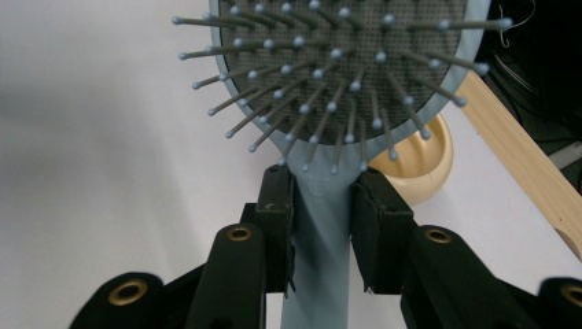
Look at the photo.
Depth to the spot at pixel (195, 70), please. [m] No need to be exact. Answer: Seen from the camera, the spot at pixel (195, 70) lies at a depth of 0.32m.
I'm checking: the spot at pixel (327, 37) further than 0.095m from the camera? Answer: no
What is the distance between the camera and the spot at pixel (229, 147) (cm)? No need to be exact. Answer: Seen from the camera, the spot at pixel (229, 147) lies at a depth of 28cm.
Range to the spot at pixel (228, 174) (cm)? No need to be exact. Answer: From the viewpoint of this photo, the spot at pixel (228, 174) is 27cm away.
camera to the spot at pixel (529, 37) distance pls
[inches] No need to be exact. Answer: The spot at pixel (529, 37) has a depth from the camera of 54in.
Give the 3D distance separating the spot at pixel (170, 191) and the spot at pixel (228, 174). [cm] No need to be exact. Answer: The estimated distance from the spot at pixel (228, 174) to the spot at pixel (170, 191) is 5cm.
